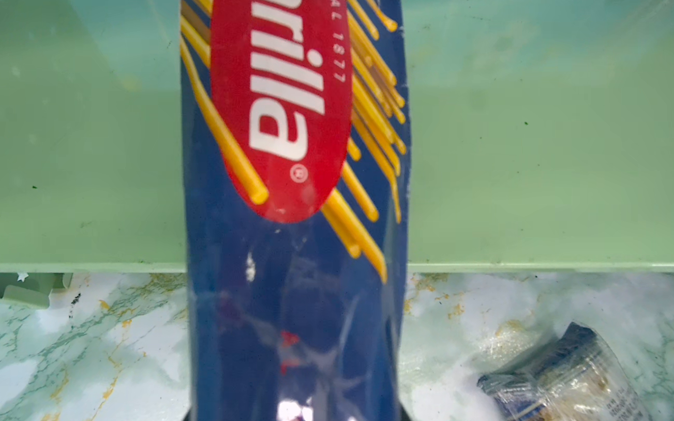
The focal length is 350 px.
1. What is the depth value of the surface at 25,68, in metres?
0.153 m.
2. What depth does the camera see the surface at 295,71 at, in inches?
Roughly 2.8 in from the viewpoint.
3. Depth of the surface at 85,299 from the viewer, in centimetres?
Around 23.6 cm.
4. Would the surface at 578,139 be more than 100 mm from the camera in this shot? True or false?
true
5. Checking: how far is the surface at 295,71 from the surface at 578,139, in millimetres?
I'd say 152 mm.
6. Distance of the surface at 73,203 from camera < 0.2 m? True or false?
true
